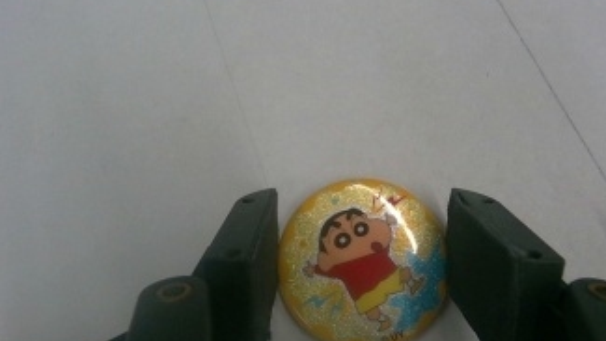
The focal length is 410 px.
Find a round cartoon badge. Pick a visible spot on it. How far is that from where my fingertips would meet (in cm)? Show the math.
Where the fingertips would meet: pixel (359, 222), depth ~ 11.2 cm
Round cartoon badge: pixel (362, 252), depth ~ 8.8 cm
Ahead = object depth - fingertip depth = 8.8 - 11.2 = -2.4 cm
Right of the fingertips ~ -0.1 cm
Down from the fingertips ~ 0.5 cm
Total distance = sqrt(ahead**2 + right**2 + down**2) = sqrt((-2.4)**2 + (-0.1)**2 + 0.5**2) = 2.5 cm
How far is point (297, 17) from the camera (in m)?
0.131
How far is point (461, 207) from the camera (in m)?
0.085
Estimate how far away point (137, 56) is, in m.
0.126
